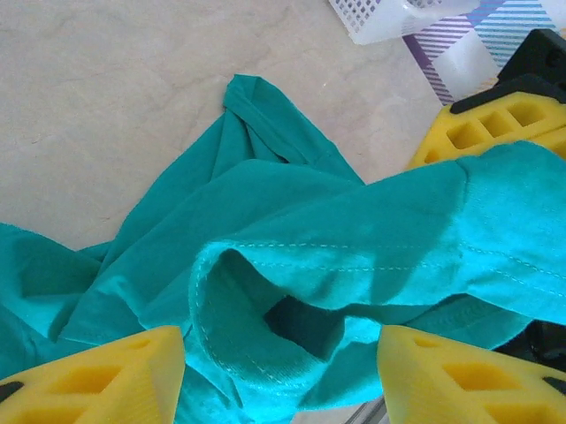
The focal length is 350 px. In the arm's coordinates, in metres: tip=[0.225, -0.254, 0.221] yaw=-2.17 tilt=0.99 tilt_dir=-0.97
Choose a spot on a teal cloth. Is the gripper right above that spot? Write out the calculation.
Teal cloth: pixel (260, 247)
Going straight down, the gripper lands at: (255, 348)
Gap right in the picture ≈ -0.011 m
Gap up in the picture ≈ 0.023 m
Picture right, in the arm's axes = (cos(yaw), sin(yaw)) = (cos(-2.17), sin(-2.17)) = (-0.564, -0.826)
Picture up, in the arm's axes = (-sin(yaw), cos(yaw)) = (0.826, -0.564)
Move = gap right · picture right + gap up · picture up = -0.011 · (-0.564, -0.826) + 0.023 · (0.826, -0.564) = (0.025, -0.004) m
New position = tip + move = (0.225, -0.254) + (0.025, -0.004) = (0.250, -0.258) m
Distance to move = √(0.025² + (-0.004)²) = 0.025 m
Lined up (within 0.02 m)? 0.025 ≥ 0.02, so no
